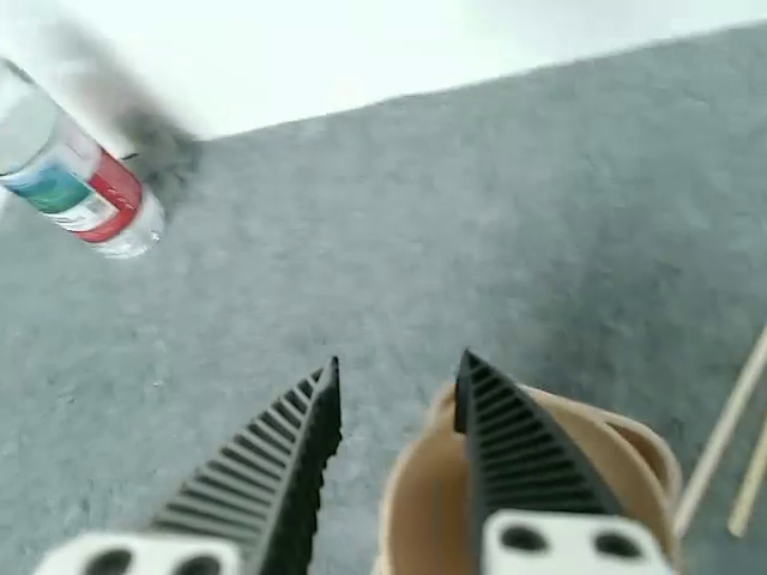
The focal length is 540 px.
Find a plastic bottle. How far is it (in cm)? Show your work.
Location: (54, 167)
Edge pixels: (30, 202), (90, 137)
Apparent span = sqrt((90 - 30)^2 + (202 - 137)^2) = 88 px
Actual span ≈ 6.3 cm
Depth = focal length * actual span / apparent span = 540 * 6.3 / 88 = 38.7 cm
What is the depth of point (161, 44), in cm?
41.5
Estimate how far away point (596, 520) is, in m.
0.08
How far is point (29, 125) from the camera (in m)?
0.36
